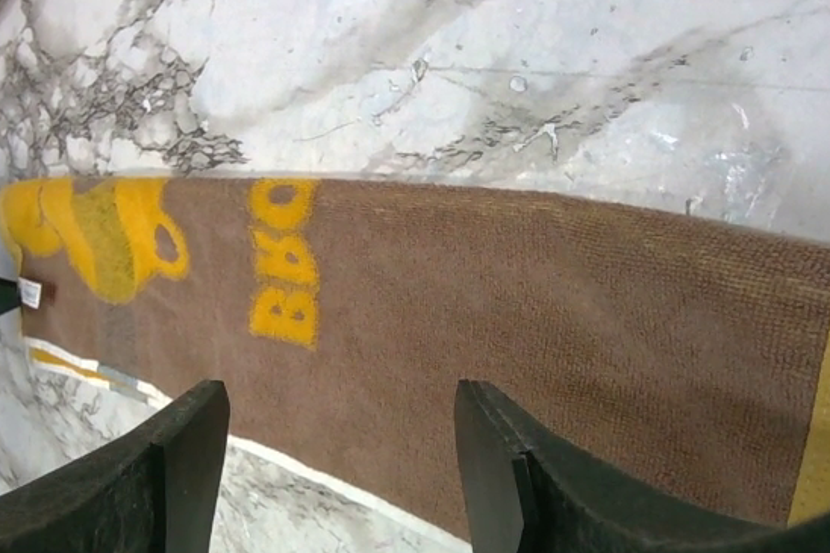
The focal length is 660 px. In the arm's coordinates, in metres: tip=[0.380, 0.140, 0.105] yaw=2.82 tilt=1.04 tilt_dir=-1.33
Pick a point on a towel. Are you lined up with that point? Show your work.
Towel: pixel (723, 350)
Going straight down, the gripper lands at: (521, 356)
Error right in the image: about 0.061 m
Error up in the image: about 0.008 m
Image right, in the arm's axes = (cos(yaw), sin(yaw)) = (cos(2.82), sin(2.82)) = (-0.949, 0.316)
Image up, in the arm's axes = (-sin(yaw), cos(yaw)) = (-0.316, -0.949)
Move = error right * image right + error up * image up = 0.061 * (-0.949, 0.316) + 0.008 * (-0.316, -0.949) = (-0.060, 0.012) m
Goal = tip + move = (0.380, 0.140) + (-0.060, 0.012) = (0.320, 0.152) m
Length of the move = sqrt((-0.060)^2 + 0.012^2) = 0.061 m
Lined up (within 0.02 m)? 0.061 >= 0.02, so no
